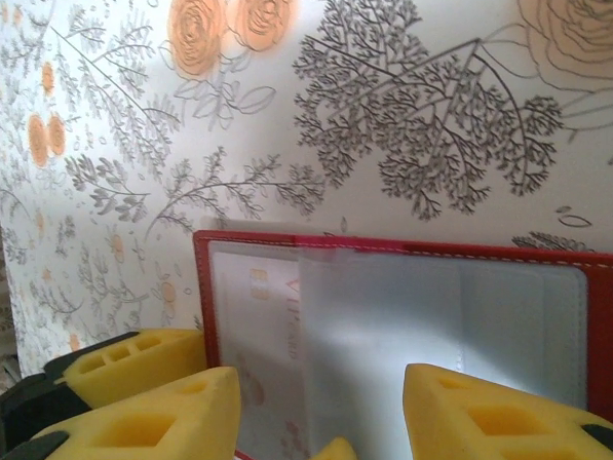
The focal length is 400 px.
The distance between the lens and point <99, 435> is 6.4 centimeters.
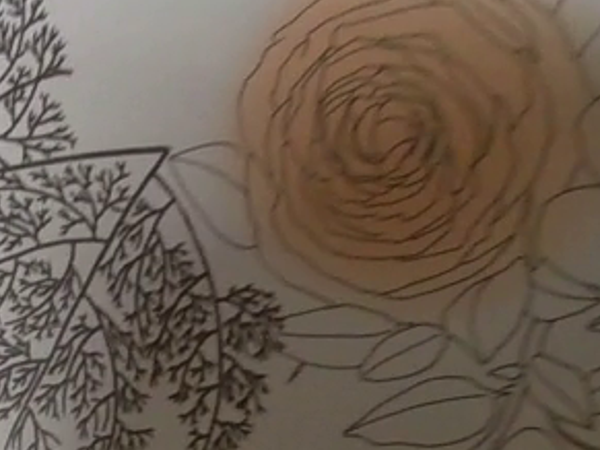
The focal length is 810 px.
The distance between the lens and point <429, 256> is 9.7 centimeters.
